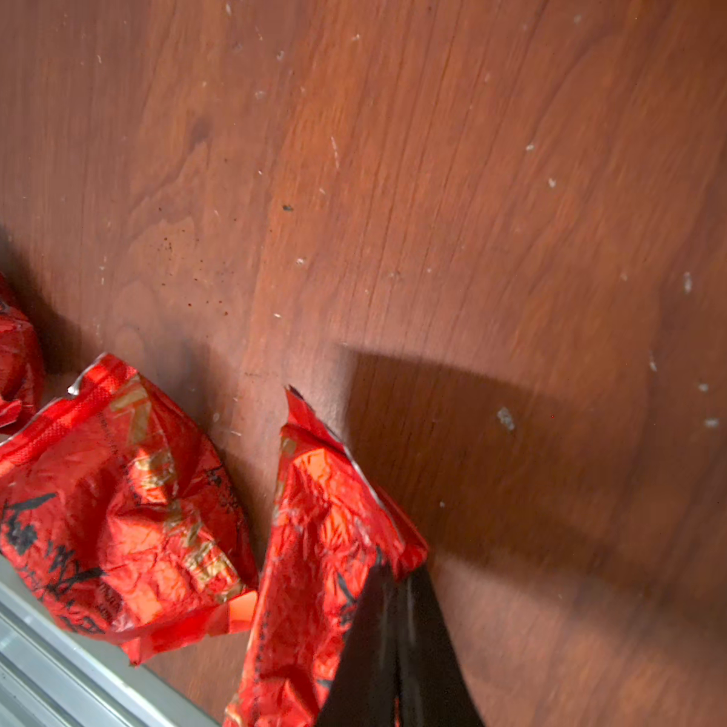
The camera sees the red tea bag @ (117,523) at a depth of 4.6 inches.
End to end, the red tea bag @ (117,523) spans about 3.2 inches.
